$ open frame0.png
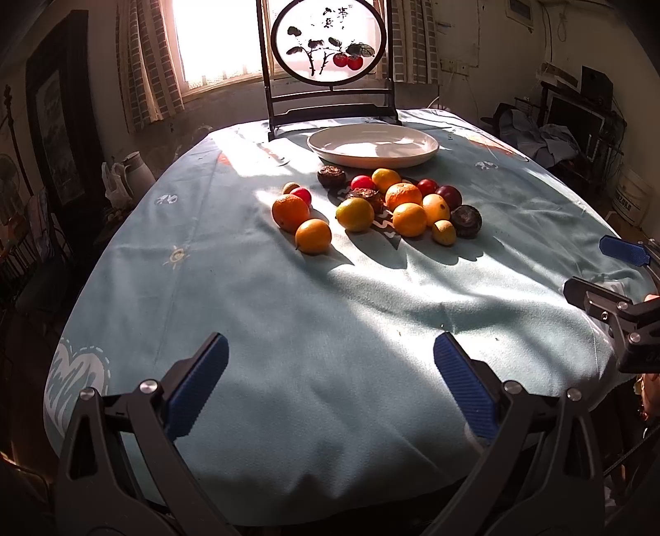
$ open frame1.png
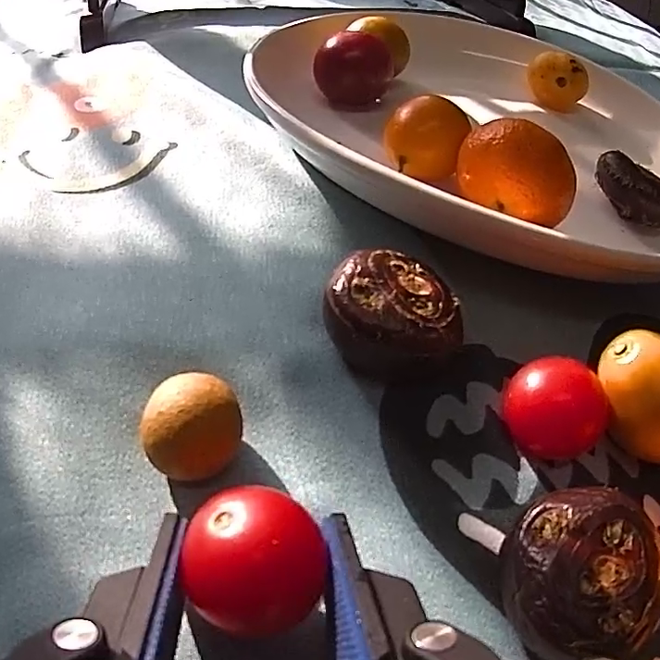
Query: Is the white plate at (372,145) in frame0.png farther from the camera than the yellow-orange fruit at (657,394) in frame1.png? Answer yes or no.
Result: Yes.
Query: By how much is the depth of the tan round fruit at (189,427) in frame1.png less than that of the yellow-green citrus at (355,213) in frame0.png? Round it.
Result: 0.14 m.
